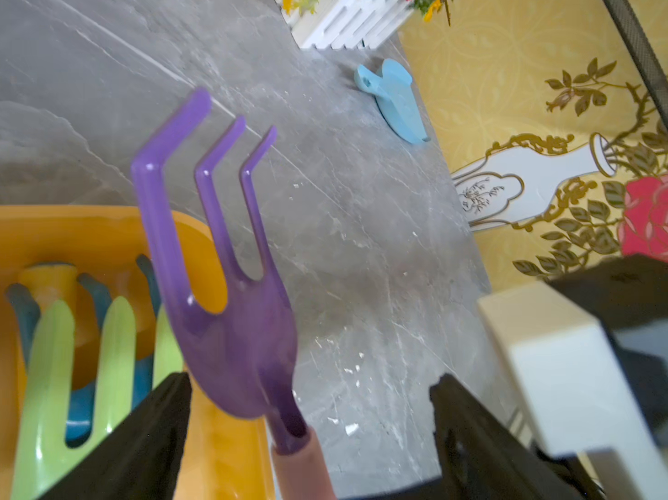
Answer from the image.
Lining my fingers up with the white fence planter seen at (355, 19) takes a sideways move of 7.0 centimeters right.
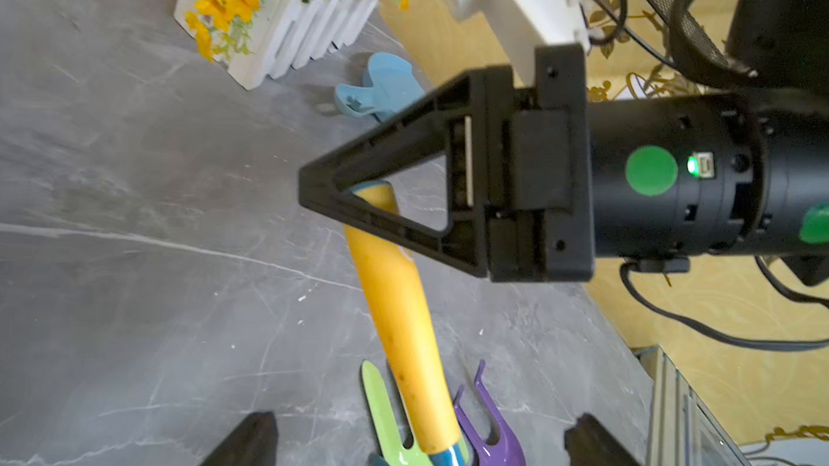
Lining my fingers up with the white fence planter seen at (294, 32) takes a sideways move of 10.9 centimeters left.
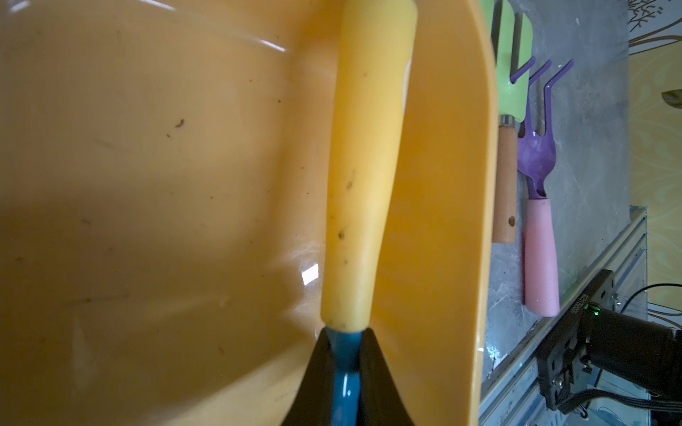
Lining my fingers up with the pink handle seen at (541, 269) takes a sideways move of 18.3 centimeters right.
